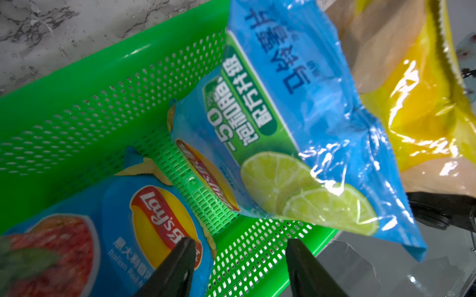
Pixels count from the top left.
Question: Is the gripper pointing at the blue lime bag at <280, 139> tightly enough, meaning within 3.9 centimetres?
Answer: No

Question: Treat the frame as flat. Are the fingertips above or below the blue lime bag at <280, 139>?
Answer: Below

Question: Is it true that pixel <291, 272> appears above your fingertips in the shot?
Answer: No

